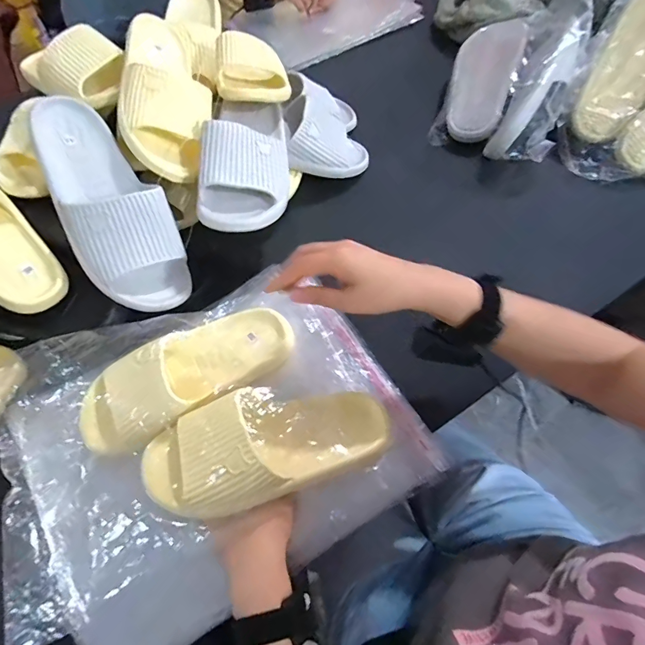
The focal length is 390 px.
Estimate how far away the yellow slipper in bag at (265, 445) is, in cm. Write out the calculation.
Edges: (146, 492), (381, 403)
Actual size across the line of sight ≈ 25.1 cm
Size in the image = √((381 - 146)² + (492 - 403)²) = 251 px
Depth = focal length · actual size / size in the image = 390 · 25.1 / 251 = 39.0 cm
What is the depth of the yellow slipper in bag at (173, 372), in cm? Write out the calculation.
Edges: (80, 433), (281, 314)
Actual size across the line of sight ≈ 26.1 cm
Size in the image = √((281 - 80)² + (433 - 314)²) = 234 px
Depth = focal length · actual size / size in the image = 390 · 26.1 / 234 = 43.5 cm
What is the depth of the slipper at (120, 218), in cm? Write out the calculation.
Edges: (67, 96), (153, 312)
Actual size across the line of sight ≈ 28.1 cm
Size in the image = √((153 - 67)² + (312 - 96)²) = 232 px
Depth = focal length · actual size / size in the image = 390 · 28.1 / 232 = 47.2 cm
